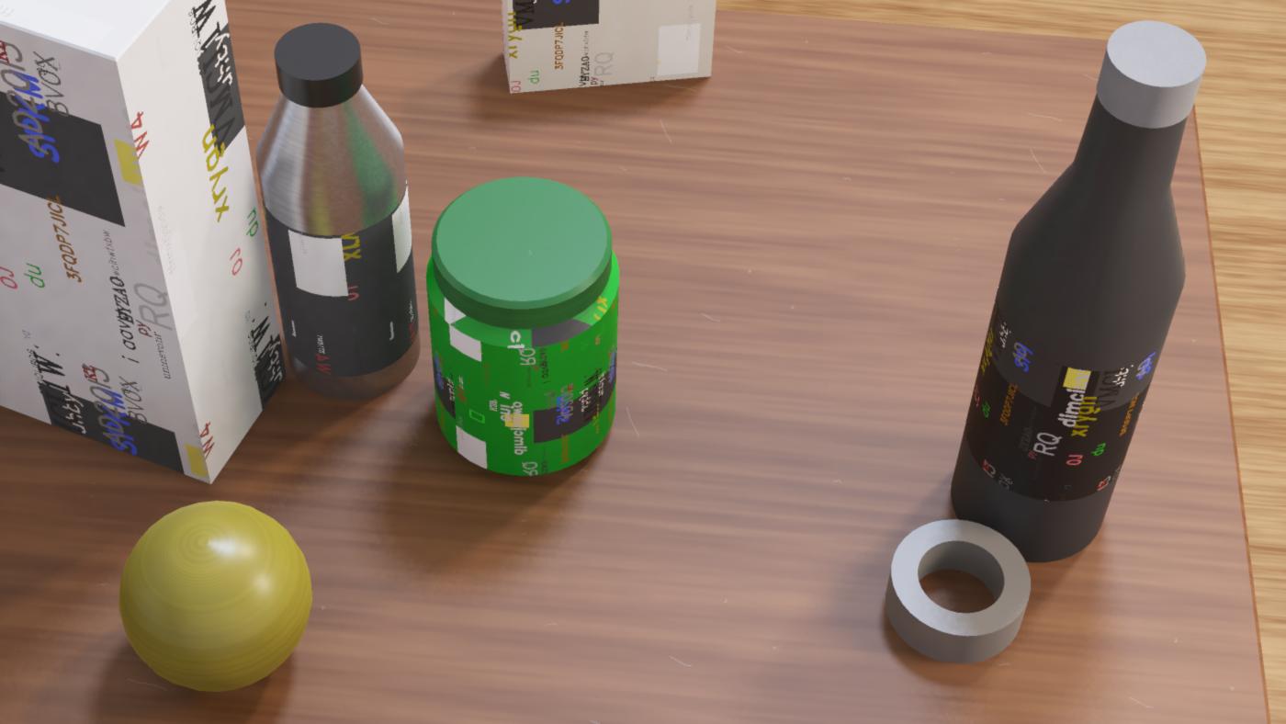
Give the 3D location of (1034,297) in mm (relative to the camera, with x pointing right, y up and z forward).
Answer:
(131, 22, 689)

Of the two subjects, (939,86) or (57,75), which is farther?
(939,86)

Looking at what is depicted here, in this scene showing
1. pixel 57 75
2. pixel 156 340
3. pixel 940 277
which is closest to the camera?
pixel 57 75

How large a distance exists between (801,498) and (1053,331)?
15.0 cm

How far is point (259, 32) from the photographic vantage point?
968mm

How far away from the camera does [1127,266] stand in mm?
671

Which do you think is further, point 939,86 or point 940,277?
point 939,86

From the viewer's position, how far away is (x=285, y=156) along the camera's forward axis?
739mm

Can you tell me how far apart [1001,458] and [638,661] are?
0.497ft

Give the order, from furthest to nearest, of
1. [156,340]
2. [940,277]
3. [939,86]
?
1. [939,86]
2. [940,277]
3. [156,340]

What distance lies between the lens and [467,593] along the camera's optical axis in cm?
77.2

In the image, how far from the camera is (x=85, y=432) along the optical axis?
810 millimetres

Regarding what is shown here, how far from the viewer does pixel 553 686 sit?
2.453 ft

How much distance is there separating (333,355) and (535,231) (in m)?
0.109

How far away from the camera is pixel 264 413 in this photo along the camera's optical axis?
2.703 feet

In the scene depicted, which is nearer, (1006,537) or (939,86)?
(1006,537)

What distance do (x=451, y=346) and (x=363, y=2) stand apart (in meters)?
0.288

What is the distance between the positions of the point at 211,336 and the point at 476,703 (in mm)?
165

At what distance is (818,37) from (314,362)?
308 mm

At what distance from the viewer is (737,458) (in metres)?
0.816

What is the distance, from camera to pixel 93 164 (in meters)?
0.677

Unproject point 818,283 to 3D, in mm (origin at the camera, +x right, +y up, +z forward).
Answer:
(75, 33, 877)

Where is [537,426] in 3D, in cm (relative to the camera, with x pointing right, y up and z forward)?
(-4.0, -2.4, 77.8)
